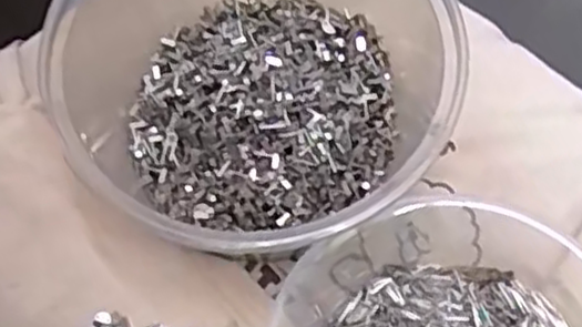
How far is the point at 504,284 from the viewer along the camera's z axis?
291mm

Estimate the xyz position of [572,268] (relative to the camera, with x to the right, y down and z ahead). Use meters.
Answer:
(0.107, 0.040, 0.305)

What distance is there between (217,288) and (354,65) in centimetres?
10.3

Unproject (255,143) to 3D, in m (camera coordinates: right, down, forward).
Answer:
(-0.013, -0.008, 0.304)

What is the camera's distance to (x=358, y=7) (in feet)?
1.081

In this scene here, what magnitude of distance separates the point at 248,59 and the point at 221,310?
0.098m

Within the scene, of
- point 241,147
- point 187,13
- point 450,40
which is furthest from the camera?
point 187,13

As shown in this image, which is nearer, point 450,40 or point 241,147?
point 450,40

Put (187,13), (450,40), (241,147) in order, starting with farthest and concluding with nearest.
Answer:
(187,13) → (241,147) → (450,40)

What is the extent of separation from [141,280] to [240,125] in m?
0.073

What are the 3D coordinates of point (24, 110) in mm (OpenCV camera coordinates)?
(-112, -22, 339)

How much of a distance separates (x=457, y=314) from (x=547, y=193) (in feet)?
0.244

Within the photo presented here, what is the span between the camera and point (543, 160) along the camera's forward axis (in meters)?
0.344

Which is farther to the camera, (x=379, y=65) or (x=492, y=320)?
(x=379, y=65)

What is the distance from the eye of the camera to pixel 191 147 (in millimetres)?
310

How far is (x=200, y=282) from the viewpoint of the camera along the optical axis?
318 mm

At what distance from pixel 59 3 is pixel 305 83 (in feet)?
0.308

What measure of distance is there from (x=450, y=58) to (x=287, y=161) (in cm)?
7.2

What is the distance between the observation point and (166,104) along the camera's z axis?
0.321 metres

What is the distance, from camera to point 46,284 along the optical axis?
0.315 m

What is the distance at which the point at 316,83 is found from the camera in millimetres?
309

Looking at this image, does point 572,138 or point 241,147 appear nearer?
point 241,147

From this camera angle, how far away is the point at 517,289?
0.954ft
